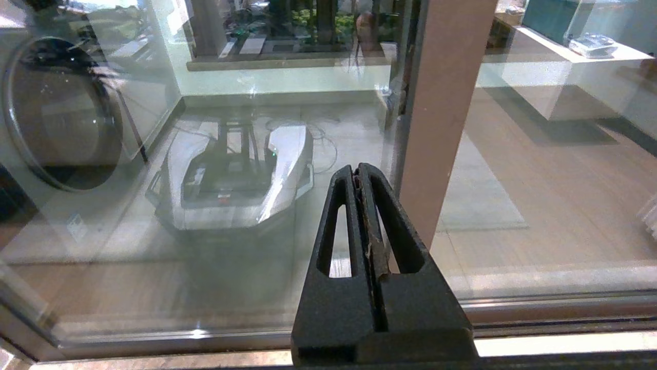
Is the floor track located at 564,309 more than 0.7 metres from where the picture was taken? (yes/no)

Yes.

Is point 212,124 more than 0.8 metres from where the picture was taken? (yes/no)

No.

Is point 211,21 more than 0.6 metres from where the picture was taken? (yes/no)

No.

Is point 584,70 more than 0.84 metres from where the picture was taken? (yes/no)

No.

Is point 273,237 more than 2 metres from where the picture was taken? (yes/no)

No.

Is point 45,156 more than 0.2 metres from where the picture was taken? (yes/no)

Yes.

